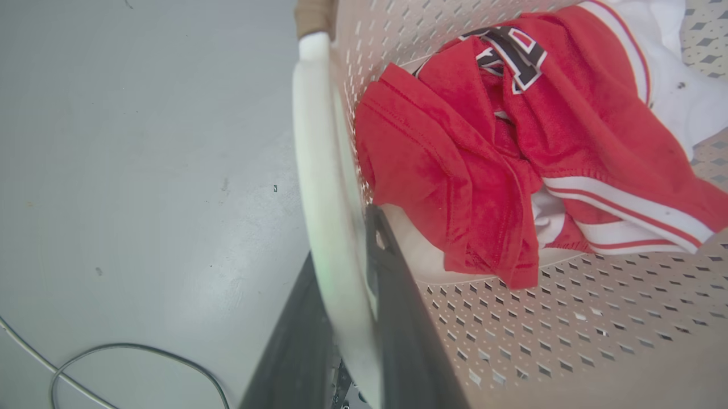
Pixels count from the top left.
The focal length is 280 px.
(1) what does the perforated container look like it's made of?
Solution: plastic, by the look of it
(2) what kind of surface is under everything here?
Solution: a smooth grey floor
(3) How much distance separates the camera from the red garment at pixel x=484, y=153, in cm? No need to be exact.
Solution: 18 centimeters.
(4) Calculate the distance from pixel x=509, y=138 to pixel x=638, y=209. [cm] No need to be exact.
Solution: 9 centimeters.
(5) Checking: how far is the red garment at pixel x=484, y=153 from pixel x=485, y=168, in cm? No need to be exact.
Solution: 1 centimeter.
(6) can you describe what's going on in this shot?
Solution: the camera looks down into a pale basket full of small holes, with red and white clothing inside. dark gripper fingers reach in at the bottom, near the basket's rim. a thin cable curls across the plain grey surface on the left.
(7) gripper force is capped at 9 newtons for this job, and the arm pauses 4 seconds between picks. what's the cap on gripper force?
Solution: the gripper force is capped at 9 newtons.
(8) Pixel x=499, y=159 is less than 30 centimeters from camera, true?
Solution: Yes.
